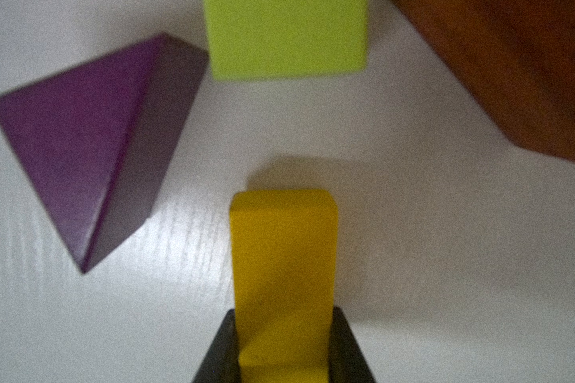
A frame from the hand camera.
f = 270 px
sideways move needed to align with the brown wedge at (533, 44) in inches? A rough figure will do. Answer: Right: 2 inches
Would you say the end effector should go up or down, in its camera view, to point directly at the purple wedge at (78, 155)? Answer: Up
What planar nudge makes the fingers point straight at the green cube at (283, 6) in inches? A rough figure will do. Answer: Right: 0 inches and up: 4 inches
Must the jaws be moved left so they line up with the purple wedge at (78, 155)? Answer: Yes
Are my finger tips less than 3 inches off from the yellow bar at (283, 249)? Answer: Yes
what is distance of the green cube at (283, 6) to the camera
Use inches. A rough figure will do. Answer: 2 inches
